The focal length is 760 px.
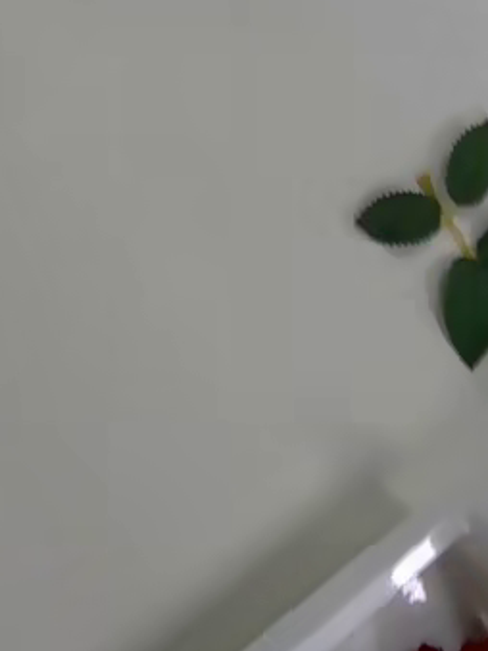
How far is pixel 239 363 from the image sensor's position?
0.359 metres

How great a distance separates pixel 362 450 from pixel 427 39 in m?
0.212

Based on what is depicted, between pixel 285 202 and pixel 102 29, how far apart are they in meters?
0.116

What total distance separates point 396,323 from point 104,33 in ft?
0.651

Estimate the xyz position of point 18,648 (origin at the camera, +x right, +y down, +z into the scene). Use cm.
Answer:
(-9.8, 14.0, 32.5)

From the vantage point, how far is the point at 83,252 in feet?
1.094

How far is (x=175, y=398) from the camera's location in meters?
0.348

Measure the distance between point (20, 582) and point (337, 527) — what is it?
0.499ft

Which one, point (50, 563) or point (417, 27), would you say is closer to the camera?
point (50, 563)

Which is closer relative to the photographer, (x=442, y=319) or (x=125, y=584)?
(x=125, y=584)

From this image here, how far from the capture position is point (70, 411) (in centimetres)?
33.2

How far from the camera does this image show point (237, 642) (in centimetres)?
35.9

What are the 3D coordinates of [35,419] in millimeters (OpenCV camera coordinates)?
(-91, 41, 327)

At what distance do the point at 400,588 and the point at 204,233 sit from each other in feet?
0.599

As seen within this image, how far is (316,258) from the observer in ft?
1.218

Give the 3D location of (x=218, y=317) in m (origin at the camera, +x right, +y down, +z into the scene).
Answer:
(-0.013, -0.004, 0.355)

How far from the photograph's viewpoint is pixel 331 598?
0.340 meters

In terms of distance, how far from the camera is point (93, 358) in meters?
0.335

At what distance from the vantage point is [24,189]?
32.4 centimetres

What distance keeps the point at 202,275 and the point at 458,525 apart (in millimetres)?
163
